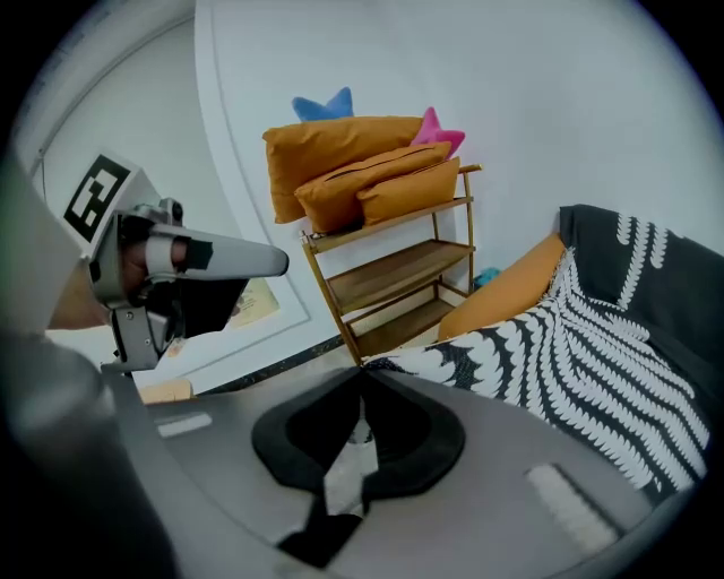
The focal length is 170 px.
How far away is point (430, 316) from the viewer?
973 mm

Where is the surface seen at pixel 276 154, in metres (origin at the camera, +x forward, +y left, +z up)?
(0.281, 0.194, 0.288)

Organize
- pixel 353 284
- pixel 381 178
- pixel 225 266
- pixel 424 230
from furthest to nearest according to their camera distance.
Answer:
pixel 424 230
pixel 353 284
pixel 381 178
pixel 225 266

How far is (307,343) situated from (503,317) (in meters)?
0.957

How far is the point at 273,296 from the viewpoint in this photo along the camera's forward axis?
780mm

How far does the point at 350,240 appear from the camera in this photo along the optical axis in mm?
464

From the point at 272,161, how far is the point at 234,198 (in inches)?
16.85

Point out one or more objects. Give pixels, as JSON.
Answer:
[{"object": "hem", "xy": [424, 363]}]

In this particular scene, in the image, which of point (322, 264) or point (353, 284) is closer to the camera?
point (353, 284)

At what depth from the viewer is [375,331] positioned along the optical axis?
0.991 meters

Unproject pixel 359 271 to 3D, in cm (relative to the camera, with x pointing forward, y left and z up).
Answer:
(79.7, 3.9, 8.0)

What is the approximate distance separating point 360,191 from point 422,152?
0.247m

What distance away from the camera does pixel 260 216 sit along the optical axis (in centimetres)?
61.7

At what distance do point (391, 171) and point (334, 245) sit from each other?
10.67 inches

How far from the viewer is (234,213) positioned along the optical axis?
0.569 metres

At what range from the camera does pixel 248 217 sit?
1.959 ft

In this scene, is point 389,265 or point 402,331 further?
point 402,331

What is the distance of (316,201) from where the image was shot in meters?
0.397
